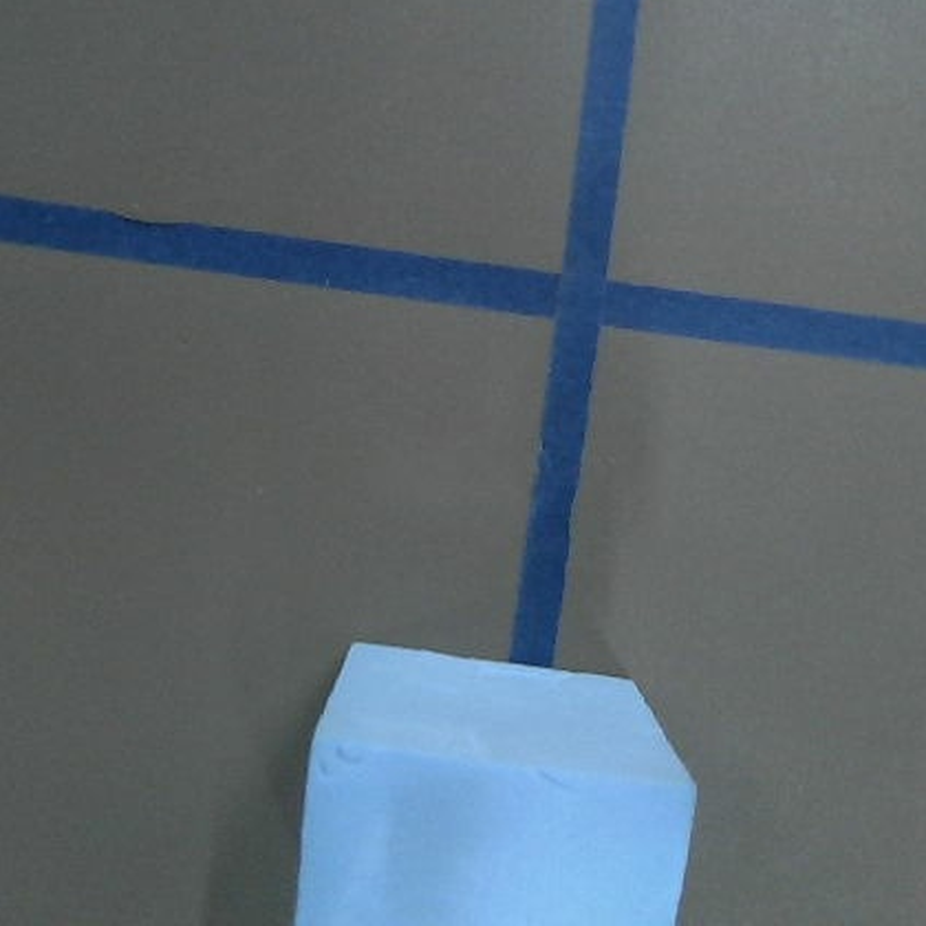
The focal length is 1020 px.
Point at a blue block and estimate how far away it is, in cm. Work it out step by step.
Location: (483, 792)
Endpoints: (308, 783), (693, 808)
Size in pixels = √((693 - 308)² + (808 - 783)²) = 386 px
Real size ≈ 6.0 cm
Depth = focal length × real size / size in pixels = 1020 × 6.0 / 386 = 15.9 cm
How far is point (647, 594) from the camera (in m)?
0.220
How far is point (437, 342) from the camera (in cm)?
22.0
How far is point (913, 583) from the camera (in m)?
0.221
